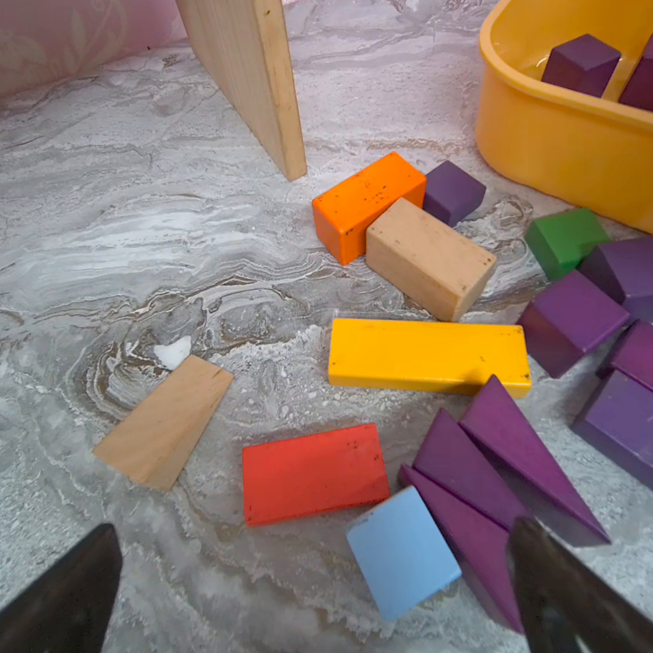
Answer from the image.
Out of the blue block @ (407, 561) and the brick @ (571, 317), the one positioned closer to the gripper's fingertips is the blue block.
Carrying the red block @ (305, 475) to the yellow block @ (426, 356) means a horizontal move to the right in the frame.
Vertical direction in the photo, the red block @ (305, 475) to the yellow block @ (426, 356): up.
